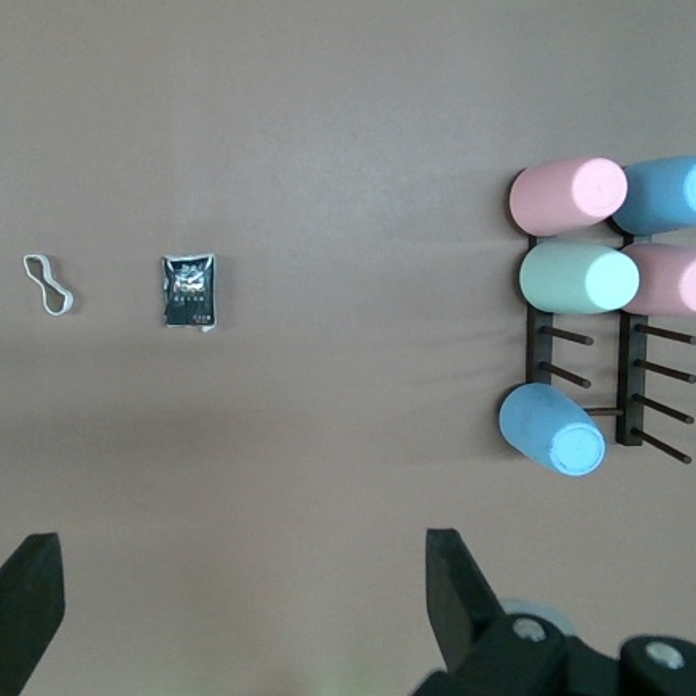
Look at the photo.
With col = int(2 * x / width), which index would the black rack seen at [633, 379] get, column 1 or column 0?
column 1
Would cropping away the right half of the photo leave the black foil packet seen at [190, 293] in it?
yes
